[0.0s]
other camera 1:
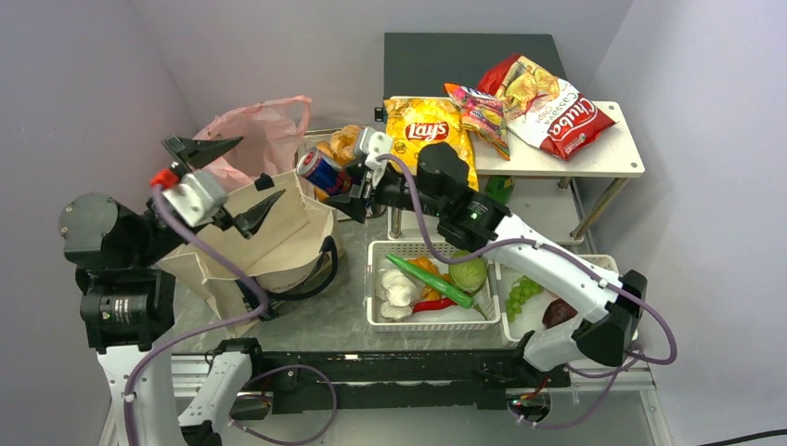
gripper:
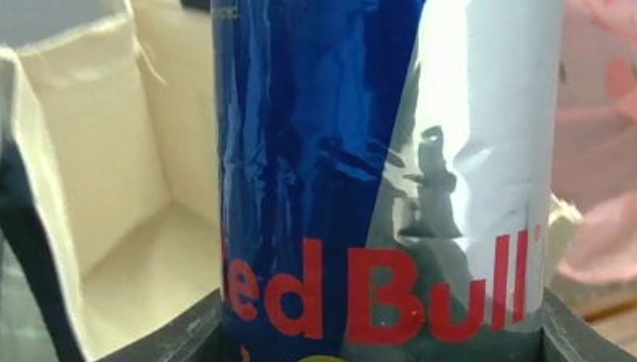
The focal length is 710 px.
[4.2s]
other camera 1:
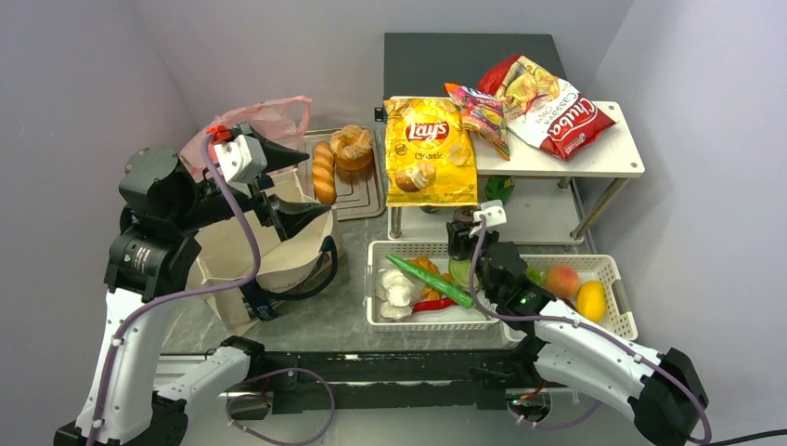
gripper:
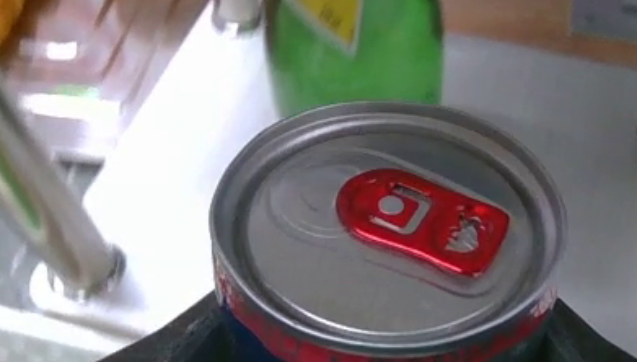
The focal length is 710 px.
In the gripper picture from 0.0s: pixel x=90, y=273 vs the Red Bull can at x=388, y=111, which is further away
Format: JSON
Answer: {"result": "pixel x=90, y=273"}
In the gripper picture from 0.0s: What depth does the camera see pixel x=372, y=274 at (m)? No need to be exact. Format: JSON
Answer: {"result_m": 0.09}
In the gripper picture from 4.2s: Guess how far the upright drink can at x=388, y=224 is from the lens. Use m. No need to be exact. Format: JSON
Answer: {"result_m": 0.10}
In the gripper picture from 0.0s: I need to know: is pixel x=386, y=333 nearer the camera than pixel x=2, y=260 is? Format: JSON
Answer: {"result": true}
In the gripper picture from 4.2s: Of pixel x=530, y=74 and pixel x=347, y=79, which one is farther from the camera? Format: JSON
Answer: {"result": "pixel x=530, y=74"}
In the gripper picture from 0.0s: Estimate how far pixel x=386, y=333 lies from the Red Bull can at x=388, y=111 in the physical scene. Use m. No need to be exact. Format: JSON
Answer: {"result_m": 0.03}
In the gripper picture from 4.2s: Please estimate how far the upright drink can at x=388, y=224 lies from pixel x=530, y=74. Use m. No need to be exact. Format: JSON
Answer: {"result_m": 0.28}
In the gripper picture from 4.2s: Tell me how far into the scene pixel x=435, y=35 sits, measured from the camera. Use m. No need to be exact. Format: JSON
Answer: {"result_m": 0.25}
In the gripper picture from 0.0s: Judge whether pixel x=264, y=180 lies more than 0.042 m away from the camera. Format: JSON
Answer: {"result": true}
